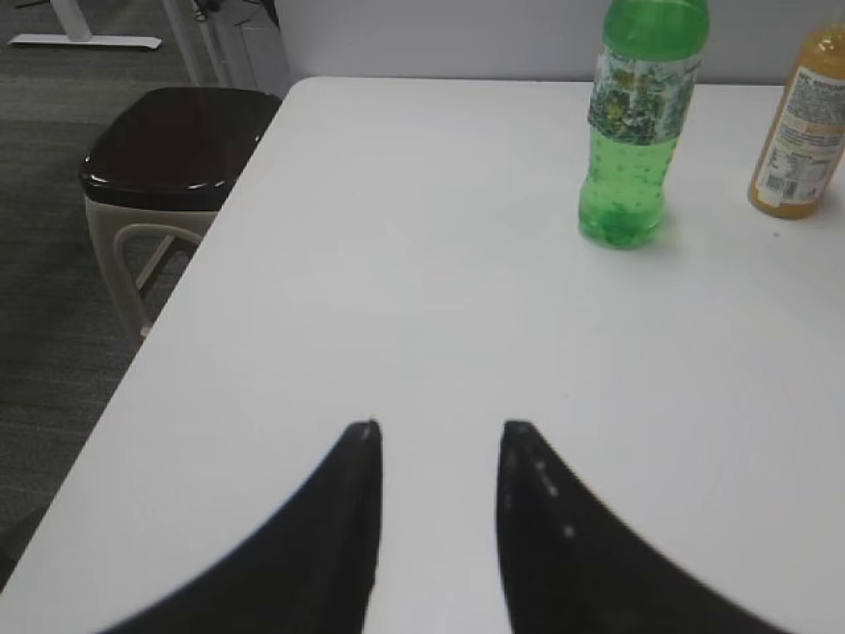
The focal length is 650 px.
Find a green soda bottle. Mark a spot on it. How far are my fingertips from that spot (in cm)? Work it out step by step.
Where the fingertips would meet: at (438, 473), depth ≈ 12.0 cm
Green soda bottle: at (635, 126), depth ≈ 40.3 cm
Forward = object depth - fingertip depth = 40.3 - 12.0 = 28.3 cm
Right of the fingertips ≈ 12.7 cm
Down from the fingertips ≈ -13.9 cm
Straight-line distance = √(forward² + right² + down²) = √(28.3² + 12.7² + (-13.9)²) = 34.0 cm
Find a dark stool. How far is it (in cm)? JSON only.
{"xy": [172, 159], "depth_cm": 86.5}
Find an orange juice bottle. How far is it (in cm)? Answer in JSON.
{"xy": [803, 126], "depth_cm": 43.7}
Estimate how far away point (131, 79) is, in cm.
209.7
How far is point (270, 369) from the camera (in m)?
0.42
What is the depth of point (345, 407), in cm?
39.4
